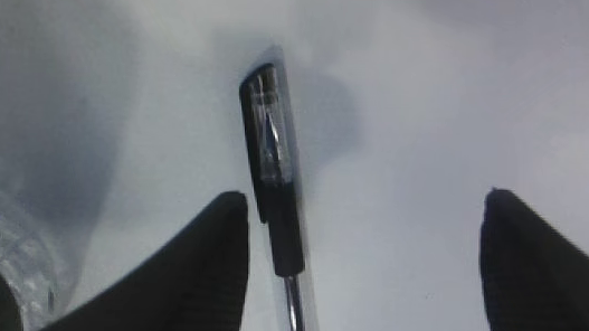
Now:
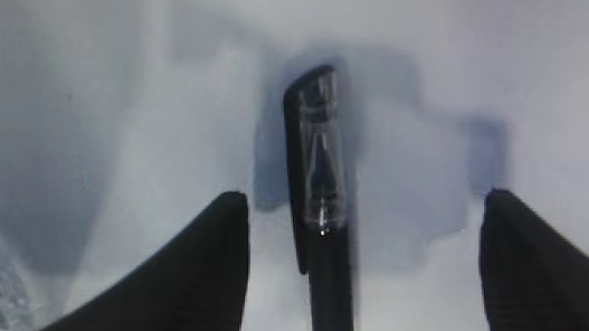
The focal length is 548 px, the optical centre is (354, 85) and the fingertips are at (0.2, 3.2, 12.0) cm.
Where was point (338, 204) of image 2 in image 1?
[285, 165]
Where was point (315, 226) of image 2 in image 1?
[269, 181]
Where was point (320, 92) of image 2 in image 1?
[264, 82]
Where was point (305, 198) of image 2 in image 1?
[260, 161]
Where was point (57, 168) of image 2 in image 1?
[73, 157]
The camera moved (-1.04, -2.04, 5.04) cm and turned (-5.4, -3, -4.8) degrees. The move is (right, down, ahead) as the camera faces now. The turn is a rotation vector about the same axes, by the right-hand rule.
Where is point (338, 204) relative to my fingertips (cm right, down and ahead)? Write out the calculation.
In image 1: (285, 165)
Lens distortion: small
Corrected for the turn = (285, 165) rotated by (5.4, 3, 4.8) degrees = (310, 108)
Disparity in y = 108 − 204 = -96 px
Pixels from centre = 108 − 85 = 23 px
Depth = (focal length × move down − pixels from centre × move ahead) / disparity = (548 × (-2.04) − 23 × 5.04) / (-96) = (-1117.92 − 115.92) / (-96) = -1233.84 / (-96) = 12.9 cm
Right of the camera = (x − centre x) × depth / focal length = (338 − 354) × 12.9 / 548 = -0.4 cm
Down from the camera = (y − centre y) × depth / focal length = (204 − 85) × 12.9 / 548 = 2.8 cm
Offset = (right, down, depth) − fingertips = (-0.4, 2.8, 12.9) − (0.2, 3.2, 12.0) = (-0.6, -0.4, 0.9) cm
Between the fingers? maybe
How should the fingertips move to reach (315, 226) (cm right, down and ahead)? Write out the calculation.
In image 1: (269, 181)
Lens distortion: small
Corrected for the turn = (269, 181) rotated by (5.4, 3, 4.8) degrees = (294, 122)
Disparity in y = 122 − 226 = -104 px
Pixels from centre = 122 − 85 = 37 px
Depth = (focal length × move down − pixels from centre × move ahead) / disparity = (548 × (-2.04) − 37 × 5.04) / (-104) = (-1117.92 − 186.48) / (-104) = -1304.4 / (-104) = 12.5 cm
Right of the camera = (x − centre x) × depth / focal length = (315 − 354) × 12.5 / 548 = -0.9 cm
Down from the camera = (y − centre y) × depth / focal length = (226 − 85) × 12.5 / 548 = 3.2 cm
Offset = (right, down, depth) − fingertips = (-0.9, 3.2, 12.5) − (0.2, 3.2, 12.0) = (-1.1, 0.0, 0.5) cm
Between the fingers? yes
